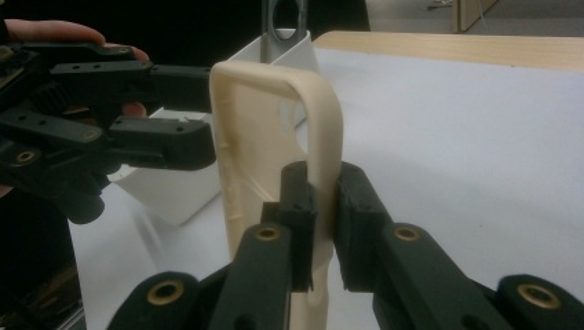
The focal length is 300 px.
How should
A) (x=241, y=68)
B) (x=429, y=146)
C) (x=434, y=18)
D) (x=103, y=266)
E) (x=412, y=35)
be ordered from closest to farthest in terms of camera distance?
(x=241, y=68)
(x=429, y=146)
(x=103, y=266)
(x=412, y=35)
(x=434, y=18)

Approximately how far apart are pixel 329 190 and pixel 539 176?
229 millimetres

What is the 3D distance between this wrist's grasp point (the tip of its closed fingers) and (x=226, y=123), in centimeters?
5.4

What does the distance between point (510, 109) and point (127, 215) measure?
0.464 metres

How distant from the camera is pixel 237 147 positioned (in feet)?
0.475

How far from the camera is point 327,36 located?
0.632 m

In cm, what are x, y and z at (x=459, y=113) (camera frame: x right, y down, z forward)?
(17.3, -5.3, 30.7)

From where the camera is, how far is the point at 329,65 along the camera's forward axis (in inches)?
18.96

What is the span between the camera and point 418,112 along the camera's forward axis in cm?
33.1

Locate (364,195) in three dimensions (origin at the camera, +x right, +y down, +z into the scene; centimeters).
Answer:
(1.9, 0.8, 7.9)

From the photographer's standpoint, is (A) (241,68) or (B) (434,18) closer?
(A) (241,68)

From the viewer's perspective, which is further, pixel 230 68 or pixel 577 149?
pixel 577 149

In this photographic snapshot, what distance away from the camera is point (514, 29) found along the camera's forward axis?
150.1 centimetres

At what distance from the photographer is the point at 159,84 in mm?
169

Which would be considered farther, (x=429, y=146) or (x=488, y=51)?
(x=488, y=51)

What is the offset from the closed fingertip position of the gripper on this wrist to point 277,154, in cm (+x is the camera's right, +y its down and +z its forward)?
(-1.4, -1.1, 0.6)

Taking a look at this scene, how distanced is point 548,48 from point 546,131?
169 mm

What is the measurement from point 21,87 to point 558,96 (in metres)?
0.399

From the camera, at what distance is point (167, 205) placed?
0.322 meters

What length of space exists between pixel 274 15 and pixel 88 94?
0.297 meters

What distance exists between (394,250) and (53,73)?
0.589 ft

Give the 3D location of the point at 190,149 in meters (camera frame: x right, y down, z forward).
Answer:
(-0.039, -0.006, 0.115)

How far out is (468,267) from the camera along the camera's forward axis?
20.6cm

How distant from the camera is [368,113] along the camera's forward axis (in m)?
0.362

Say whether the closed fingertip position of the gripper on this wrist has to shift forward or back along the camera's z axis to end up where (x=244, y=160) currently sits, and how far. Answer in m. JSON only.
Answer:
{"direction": "forward", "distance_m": 0.032}

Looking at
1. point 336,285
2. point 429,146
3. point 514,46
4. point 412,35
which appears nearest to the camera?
point 336,285

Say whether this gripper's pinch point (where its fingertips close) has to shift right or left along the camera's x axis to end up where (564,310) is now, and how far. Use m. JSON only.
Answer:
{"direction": "right", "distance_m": 0.036}
